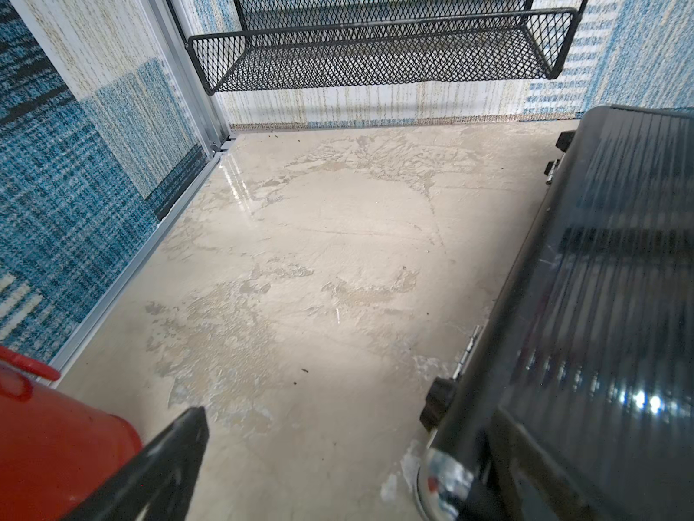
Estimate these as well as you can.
**What's the depth to point 597,276?**
Somewhere near 138 millimetres.

**What's the depth to point 500,375?**
Somewhere near 114 millimetres.

**What's the depth to point 240,423?**
Somewhere near 176 millimetres.

**What's the depth to point 199,276?**
Somewhere near 255 millimetres.

**What's the depth to point 627,207?**
Somewhere near 162 millimetres.

**What's the depth to point 301,427?**
Somewhere near 170 millimetres.

**Find the distance between point 25,122 and the camera.**
I'd say 240 millimetres.

